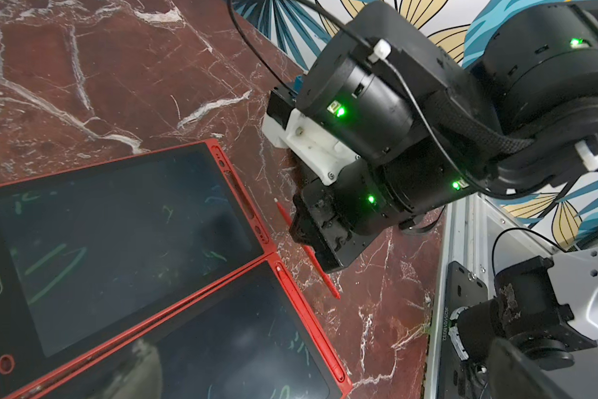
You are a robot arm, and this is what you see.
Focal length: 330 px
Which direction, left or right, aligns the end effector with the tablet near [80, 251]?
My answer: left.
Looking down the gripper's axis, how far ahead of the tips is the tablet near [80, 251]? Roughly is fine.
Something like 14 cm.
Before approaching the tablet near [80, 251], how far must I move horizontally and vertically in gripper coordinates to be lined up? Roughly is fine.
It's 19 cm to the left and 9 cm down in the gripper's frame.
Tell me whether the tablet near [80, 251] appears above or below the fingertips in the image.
In the image, the tablet near [80, 251] is above the fingertips.
